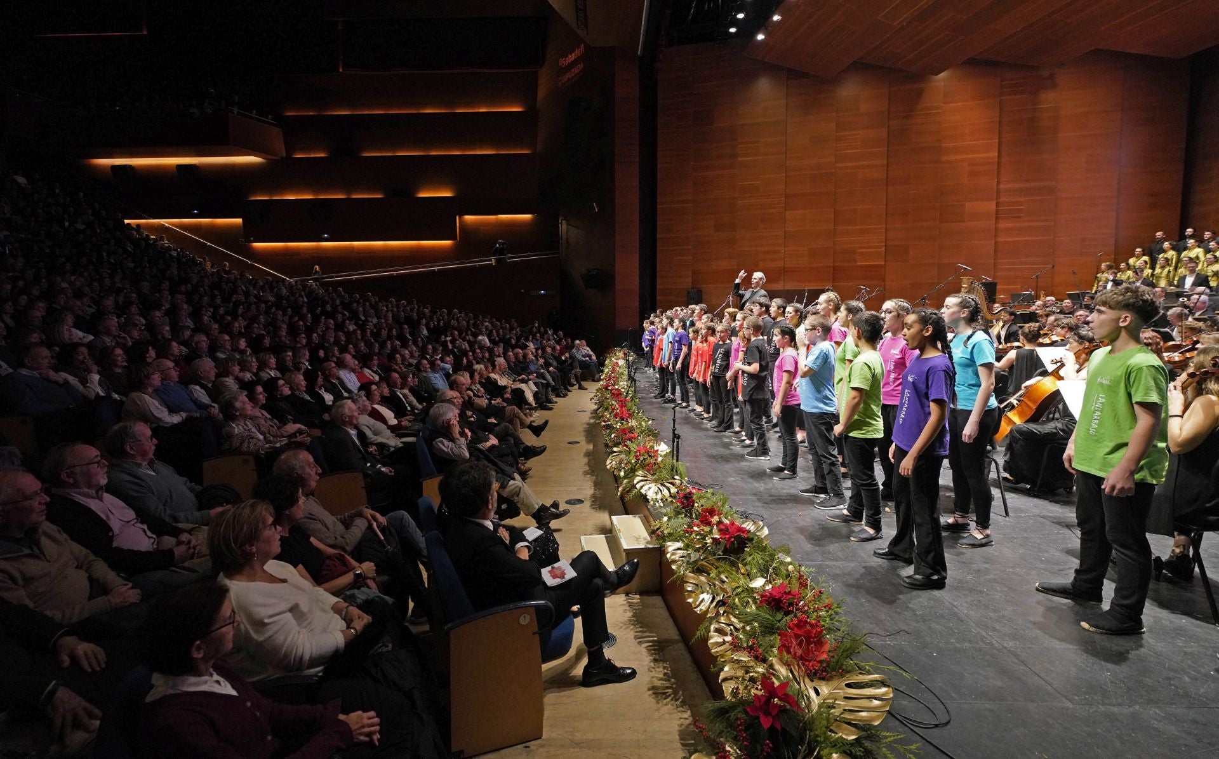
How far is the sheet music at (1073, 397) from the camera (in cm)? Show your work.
Edge pixels: (1078, 379), (1078, 419)
Real size ≈ 26.8 cm
Size in the image = 419 − 379 = 40 px
Focal length ≈ 620 px
Distance = focal length × real size ÷ size in the image = 620 × 26.8 ÷ 40 = 415.4 cm
